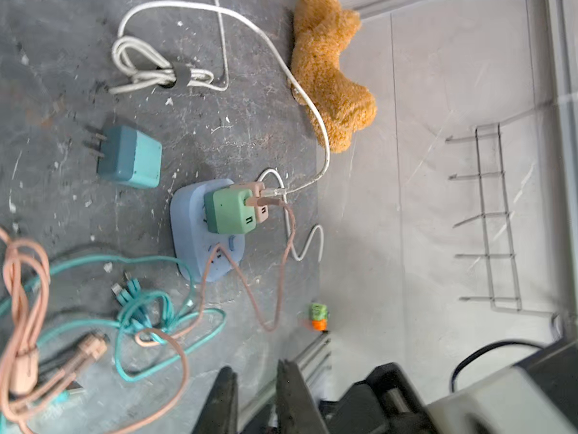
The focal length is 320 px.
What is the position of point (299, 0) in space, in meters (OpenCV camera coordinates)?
(0.018, -0.407, 0.637)

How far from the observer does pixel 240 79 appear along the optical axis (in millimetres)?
463

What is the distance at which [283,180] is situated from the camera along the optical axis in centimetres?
59.6

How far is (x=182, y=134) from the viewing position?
0.344 m

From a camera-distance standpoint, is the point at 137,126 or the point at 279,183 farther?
the point at 279,183

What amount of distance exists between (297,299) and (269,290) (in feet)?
0.417

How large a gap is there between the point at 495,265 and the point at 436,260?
102 millimetres

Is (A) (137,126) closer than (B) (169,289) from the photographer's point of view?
Yes

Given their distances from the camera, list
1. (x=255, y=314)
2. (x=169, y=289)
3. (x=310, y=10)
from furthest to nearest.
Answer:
(x=310, y=10), (x=255, y=314), (x=169, y=289)

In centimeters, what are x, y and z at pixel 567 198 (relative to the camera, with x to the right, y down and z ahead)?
(49.2, -3.3, 63.4)

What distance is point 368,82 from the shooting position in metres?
0.802

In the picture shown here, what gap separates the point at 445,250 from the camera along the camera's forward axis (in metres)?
0.728

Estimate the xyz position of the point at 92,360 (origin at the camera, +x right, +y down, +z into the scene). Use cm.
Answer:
(-15.2, 10.3, 24.0)

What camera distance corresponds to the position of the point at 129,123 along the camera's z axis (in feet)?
0.909

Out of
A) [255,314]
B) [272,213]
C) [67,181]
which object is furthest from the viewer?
[272,213]

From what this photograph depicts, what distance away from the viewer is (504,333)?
2.239 ft

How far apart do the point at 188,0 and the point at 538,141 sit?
67.3 centimetres

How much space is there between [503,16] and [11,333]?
0.911 m

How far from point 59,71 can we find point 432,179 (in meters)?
0.708

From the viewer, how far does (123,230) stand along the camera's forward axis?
0.271m

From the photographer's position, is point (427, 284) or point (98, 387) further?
point (427, 284)

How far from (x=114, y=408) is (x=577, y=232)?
75.1 centimetres

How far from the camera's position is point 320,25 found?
1.925 ft
